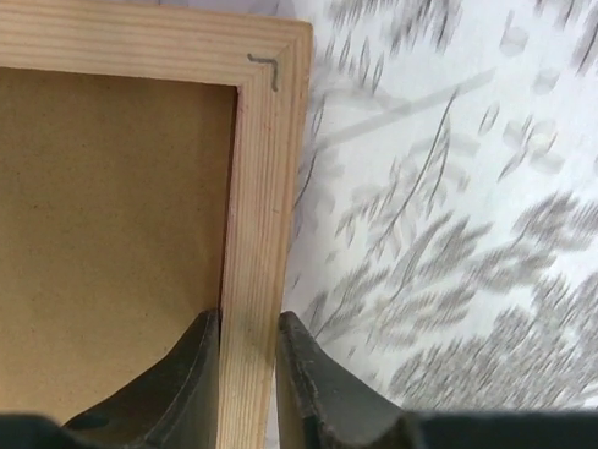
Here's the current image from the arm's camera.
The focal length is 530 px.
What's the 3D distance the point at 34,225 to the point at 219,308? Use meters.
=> 0.054 meters.
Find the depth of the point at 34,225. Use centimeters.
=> 13.5 centimeters.
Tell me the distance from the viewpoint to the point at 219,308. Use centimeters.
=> 14.6 centimeters.
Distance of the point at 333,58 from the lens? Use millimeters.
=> 143 millimeters.
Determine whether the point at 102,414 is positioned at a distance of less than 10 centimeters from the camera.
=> Yes.
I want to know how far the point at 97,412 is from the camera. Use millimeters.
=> 74 millimeters.
